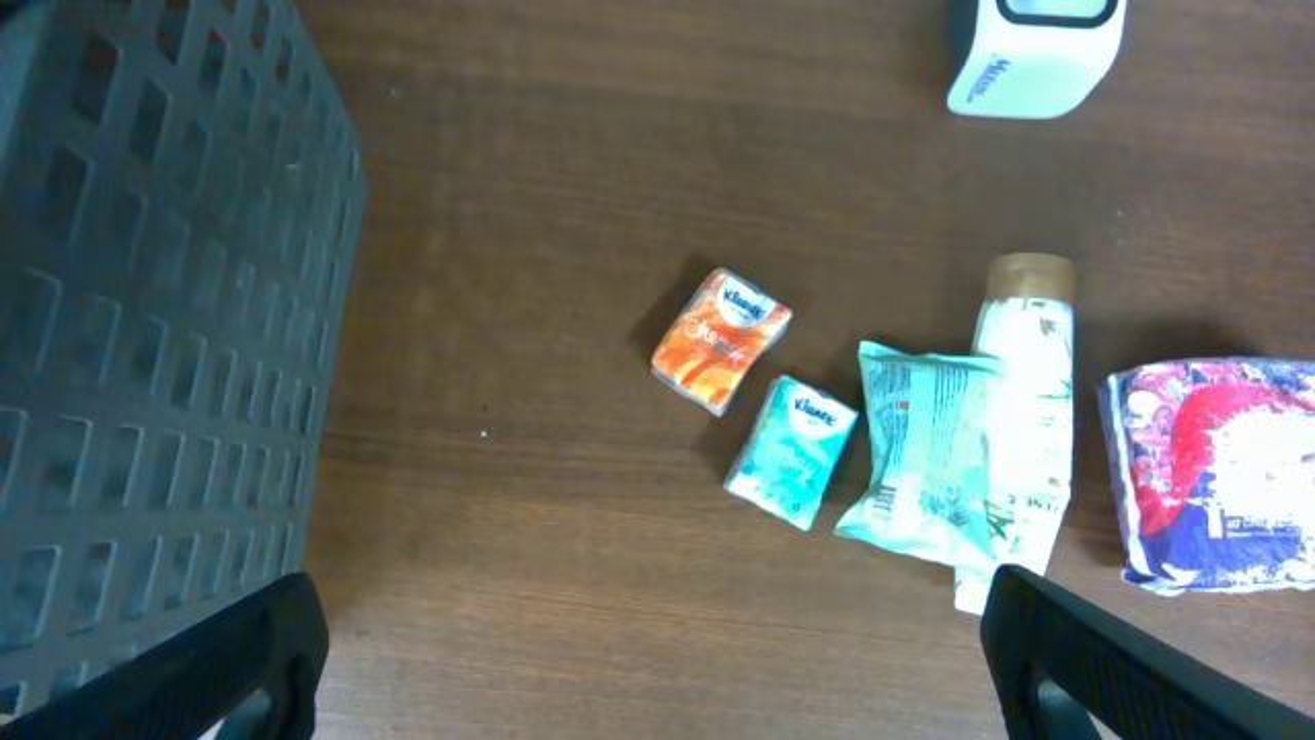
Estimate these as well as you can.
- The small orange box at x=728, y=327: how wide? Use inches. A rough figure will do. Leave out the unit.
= 2
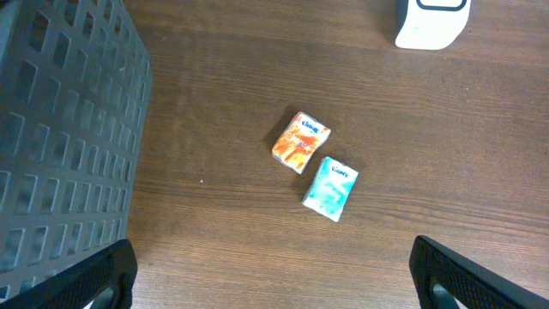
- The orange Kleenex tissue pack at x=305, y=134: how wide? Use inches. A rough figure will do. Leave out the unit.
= 2
